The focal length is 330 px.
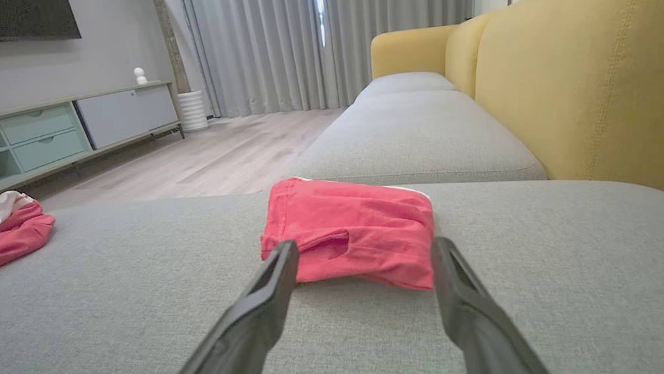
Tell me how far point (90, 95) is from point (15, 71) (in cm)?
43.4

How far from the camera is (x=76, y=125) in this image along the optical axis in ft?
7.12

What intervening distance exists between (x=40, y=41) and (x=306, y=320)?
3.01m

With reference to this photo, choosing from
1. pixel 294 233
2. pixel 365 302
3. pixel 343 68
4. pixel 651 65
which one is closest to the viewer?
pixel 365 302

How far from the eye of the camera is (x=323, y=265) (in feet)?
0.82

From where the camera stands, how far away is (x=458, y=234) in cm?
32.1

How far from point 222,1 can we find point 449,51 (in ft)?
8.41

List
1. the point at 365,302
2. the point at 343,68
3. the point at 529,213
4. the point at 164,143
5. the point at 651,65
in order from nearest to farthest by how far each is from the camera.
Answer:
the point at 365,302, the point at 529,213, the point at 651,65, the point at 164,143, the point at 343,68

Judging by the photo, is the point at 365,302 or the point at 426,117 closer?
the point at 365,302

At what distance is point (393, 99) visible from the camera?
1.33 metres

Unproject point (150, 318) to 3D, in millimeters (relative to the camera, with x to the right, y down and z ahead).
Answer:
(-150, 109, 272)

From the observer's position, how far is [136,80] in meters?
2.95

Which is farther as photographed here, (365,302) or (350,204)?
(350,204)

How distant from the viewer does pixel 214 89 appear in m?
4.03

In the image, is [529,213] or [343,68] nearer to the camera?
[529,213]

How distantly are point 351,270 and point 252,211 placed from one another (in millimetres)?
244

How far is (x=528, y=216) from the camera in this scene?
343 millimetres

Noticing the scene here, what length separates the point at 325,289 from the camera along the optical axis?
10.56 inches

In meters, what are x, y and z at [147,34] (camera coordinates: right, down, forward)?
(-1.681, -1.388, 3.273)

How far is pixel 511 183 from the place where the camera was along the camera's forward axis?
0.46 m

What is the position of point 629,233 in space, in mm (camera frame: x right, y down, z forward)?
(293, 44, 291)

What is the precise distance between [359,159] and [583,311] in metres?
0.54

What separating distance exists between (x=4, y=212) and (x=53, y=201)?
181.8 centimetres
